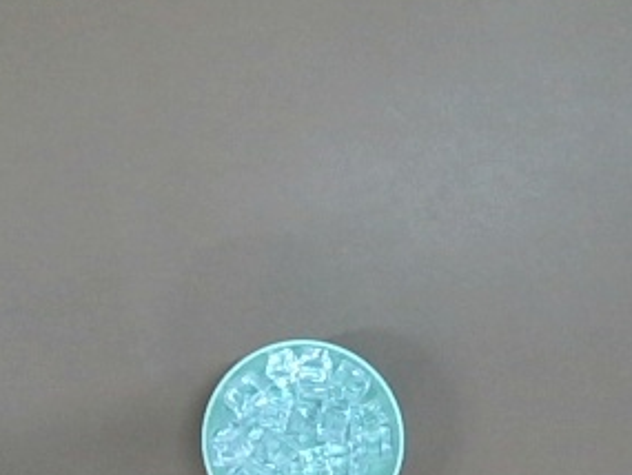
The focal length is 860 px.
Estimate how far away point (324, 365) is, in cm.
57.8
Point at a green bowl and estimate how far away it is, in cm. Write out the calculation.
Position in the image: (384, 471)
Endpoints: (202, 439), (402, 439)
Size in pixels = 402 - 202 = 200 px
Physical size: about 13.4 cm
Depth = focal length * physical size / size in pixels = 860 * 13.4 / 200 = 57.6 cm
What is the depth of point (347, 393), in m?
0.58
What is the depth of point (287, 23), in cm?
59.2
